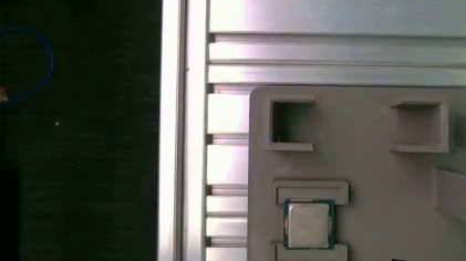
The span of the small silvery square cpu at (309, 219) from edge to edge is thirty-six millimetres.
